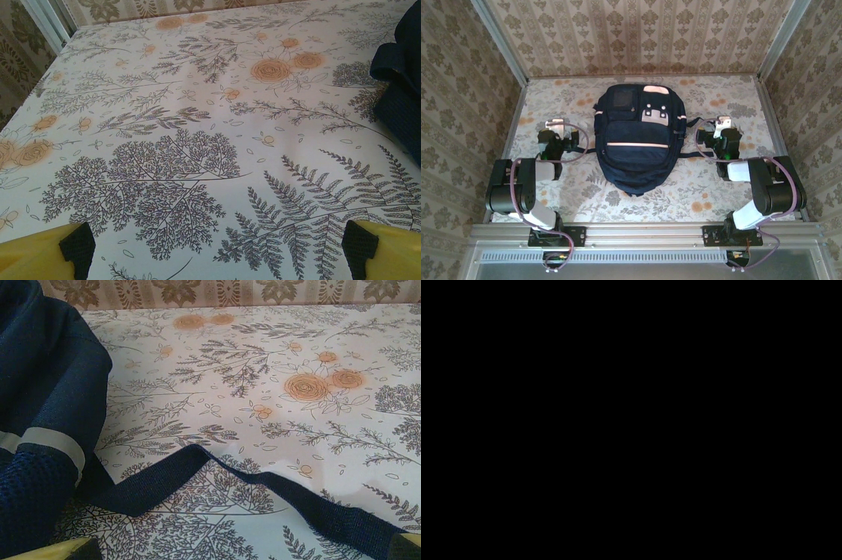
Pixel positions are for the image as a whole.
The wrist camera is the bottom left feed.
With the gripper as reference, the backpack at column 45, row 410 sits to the left.
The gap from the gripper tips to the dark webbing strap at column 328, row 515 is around 100 millimeters.
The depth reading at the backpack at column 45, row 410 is 159 millimeters.
